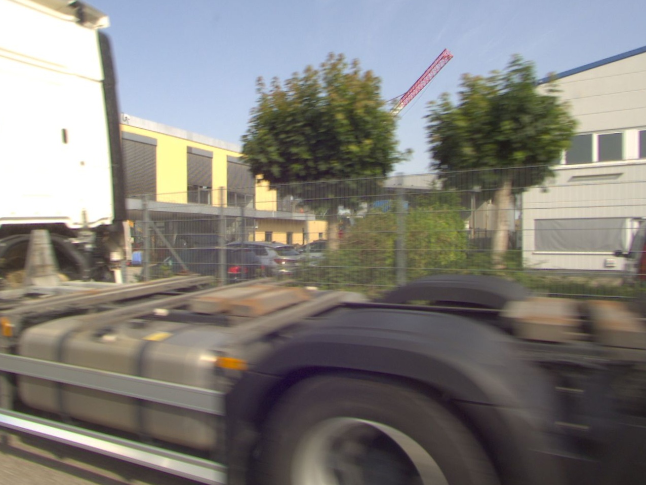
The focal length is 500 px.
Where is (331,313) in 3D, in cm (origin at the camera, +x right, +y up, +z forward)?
(6, -51, 373)

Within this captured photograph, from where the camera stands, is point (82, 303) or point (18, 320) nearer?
point (18, 320)

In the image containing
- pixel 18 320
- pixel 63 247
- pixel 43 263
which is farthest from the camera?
pixel 63 247

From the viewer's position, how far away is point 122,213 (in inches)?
216

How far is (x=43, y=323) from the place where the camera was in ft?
11.7

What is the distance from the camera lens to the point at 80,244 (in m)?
5.08

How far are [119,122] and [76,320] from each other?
266cm

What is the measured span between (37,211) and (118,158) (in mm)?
1242

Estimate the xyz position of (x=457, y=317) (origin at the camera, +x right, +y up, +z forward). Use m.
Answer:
(0.88, -0.48, 3.42)

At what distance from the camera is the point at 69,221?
16.1ft

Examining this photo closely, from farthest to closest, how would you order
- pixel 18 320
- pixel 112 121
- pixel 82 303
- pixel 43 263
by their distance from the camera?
pixel 112 121, pixel 43 263, pixel 82 303, pixel 18 320

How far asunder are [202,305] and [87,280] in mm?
2433

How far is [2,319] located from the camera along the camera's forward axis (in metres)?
2.88

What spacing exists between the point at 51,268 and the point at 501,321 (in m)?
3.98

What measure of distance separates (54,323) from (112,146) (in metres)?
2.40

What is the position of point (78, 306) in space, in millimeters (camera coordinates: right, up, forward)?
(-1809, -454, 3493)

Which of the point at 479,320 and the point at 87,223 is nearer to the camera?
the point at 479,320

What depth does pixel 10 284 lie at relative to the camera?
444 cm

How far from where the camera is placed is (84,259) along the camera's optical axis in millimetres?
4966

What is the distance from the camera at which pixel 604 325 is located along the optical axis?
2.82 m

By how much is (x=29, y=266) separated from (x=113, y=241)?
1.47 metres

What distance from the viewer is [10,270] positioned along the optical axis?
179 inches

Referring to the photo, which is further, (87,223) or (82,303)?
(87,223)
